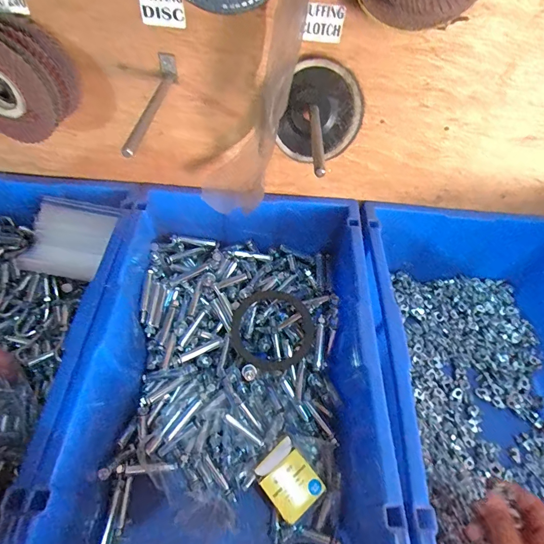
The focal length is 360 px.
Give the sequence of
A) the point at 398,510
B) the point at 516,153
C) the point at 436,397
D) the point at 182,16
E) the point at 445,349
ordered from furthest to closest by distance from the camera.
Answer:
the point at 445,349, the point at 436,397, the point at 516,153, the point at 182,16, the point at 398,510

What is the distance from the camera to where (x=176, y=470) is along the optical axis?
426 millimetres

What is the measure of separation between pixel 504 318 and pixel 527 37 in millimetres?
378

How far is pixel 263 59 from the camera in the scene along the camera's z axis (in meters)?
0.358

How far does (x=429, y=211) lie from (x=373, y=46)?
233 millimetres

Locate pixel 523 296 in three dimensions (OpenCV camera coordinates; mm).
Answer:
(392, 38, 568)

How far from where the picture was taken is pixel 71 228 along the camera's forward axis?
1.644 ft

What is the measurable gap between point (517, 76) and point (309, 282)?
333mm

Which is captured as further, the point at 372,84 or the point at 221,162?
the point at 221,162

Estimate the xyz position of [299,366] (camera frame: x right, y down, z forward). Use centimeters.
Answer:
(3.5, 12.2, 47.1)

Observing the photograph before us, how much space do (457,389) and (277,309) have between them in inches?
10.86

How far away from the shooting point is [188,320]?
1.578 ft

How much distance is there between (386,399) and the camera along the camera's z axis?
35.2 cm

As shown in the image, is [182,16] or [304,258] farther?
[304,258]

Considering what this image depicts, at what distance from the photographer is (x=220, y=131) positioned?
421 millimetres

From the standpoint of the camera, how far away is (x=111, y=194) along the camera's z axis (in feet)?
1.618

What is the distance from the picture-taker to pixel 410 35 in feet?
1.113

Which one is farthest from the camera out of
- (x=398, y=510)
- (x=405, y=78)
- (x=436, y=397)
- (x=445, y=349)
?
(x=445, y=349)

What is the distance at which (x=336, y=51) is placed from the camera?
13.76 inches

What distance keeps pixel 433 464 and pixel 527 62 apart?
0.447 m

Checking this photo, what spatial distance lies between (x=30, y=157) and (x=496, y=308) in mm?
698

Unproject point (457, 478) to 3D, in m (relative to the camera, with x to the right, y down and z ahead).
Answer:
(0.221, 0.246, 0.435)

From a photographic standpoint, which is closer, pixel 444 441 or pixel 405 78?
pixel 405 78
